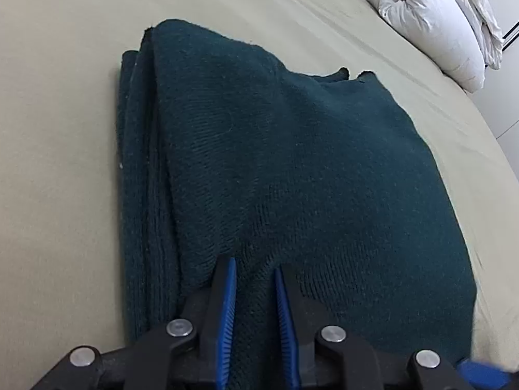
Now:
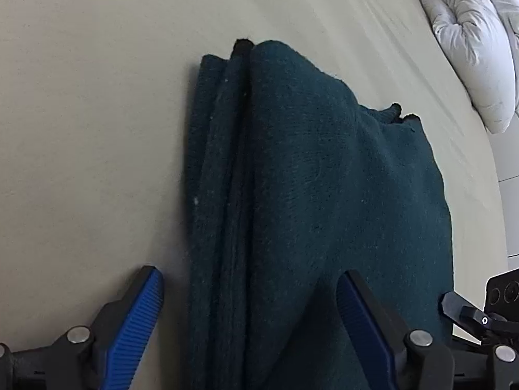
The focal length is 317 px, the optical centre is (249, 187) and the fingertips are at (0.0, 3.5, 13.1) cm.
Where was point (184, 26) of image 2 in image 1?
[106, 40]
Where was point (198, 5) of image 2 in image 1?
[117, 25]
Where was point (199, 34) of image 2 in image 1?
[121, 43]
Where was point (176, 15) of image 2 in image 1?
[99, 35]
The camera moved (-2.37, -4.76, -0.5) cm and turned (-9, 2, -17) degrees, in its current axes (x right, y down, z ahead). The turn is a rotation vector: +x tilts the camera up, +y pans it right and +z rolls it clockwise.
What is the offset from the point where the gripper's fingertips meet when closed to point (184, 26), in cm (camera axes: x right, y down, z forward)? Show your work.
In image 1: (106, 40)
Lens distortion: too large to triangulate
Depth ≈ 14.3 cm
Right of the camera ≈ -3.3 cm
Down from the camera ≈ -8.1 cm
From the fingertips = (right, down, depth) - fingertips = (-3.3, -8.1, 14.3) - (0.0, 3.5, 13.1) = (-3.3, -11.6, 1.2) cm
Would the fingertips close on that exact spot? no
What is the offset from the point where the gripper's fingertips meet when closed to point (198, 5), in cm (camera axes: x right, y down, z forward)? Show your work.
In image 1: (117, 25)
Lens distortion: too large to triangulate
Depth ≈ 15.3 cm
Right of the camera ≈ -2.8 cm
Down from the camera ≈ -10.1 cm
From the fingertips = (right, down, depth) - fingertips = (-2.8, -10.1, 15.3) - (0.0, 3.5, 13.1) = (-2.8, -13.6, 2.2) cm
Would the fingertips close on that exact spot? no
